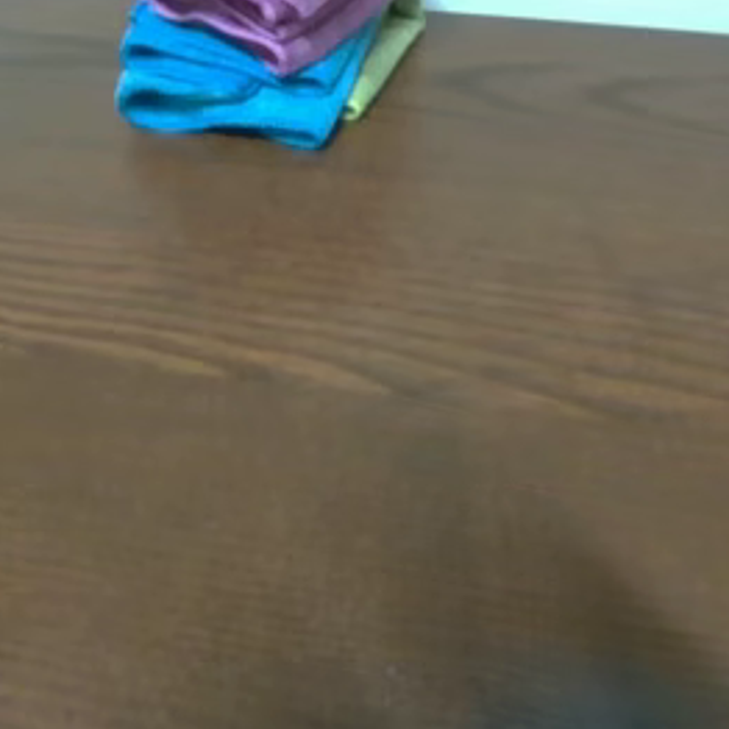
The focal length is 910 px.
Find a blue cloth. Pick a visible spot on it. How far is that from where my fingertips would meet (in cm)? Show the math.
Where the fingertips would meet: pixel (378, 594), depth ≈ 9.5 cm
Blue cloth: pixel (198, 87), depth ≈ 45.2 cm
Ahead = object depth - fingertip depth = 45.2 - 9.5 = 35.7 cm
Right of the fingertips ≈ -9.4 cm
Down from the fingertips ≈ -12.7 cm
Total distance = √(ahead² + right² + down²) = √(35.7² + (-9.4)² + (-12.7)²) = 39.0 cm
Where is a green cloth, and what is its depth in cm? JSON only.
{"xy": [402, 31], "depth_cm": 54.9}
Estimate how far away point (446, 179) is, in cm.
44.4
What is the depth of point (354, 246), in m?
0.399
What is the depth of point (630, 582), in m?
0.272
